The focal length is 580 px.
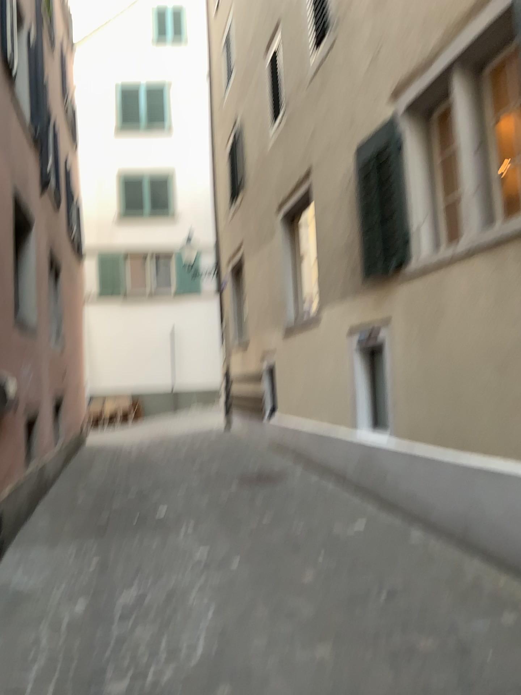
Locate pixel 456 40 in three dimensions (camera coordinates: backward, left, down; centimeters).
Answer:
(-432, -144, -226)

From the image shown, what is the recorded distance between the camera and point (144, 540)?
4.95 metres

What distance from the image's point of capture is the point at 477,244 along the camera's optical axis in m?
4.30

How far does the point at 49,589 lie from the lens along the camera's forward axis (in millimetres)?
3957

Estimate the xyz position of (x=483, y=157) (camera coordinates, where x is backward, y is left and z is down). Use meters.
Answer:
(-4.50, -1.71, -1.45)

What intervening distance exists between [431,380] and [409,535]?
4.21ft

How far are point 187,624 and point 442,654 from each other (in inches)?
55.7

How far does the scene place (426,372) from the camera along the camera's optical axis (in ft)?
16.4

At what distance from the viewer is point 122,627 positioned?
3.38 m

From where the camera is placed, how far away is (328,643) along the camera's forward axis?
3049mm

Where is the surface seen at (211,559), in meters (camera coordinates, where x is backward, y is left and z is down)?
(-4.42, 0.38, 1.62)

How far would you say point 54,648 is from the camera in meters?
3.15

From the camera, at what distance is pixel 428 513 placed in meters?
4.89

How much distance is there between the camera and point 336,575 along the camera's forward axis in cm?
395

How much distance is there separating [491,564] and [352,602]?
1164 mm
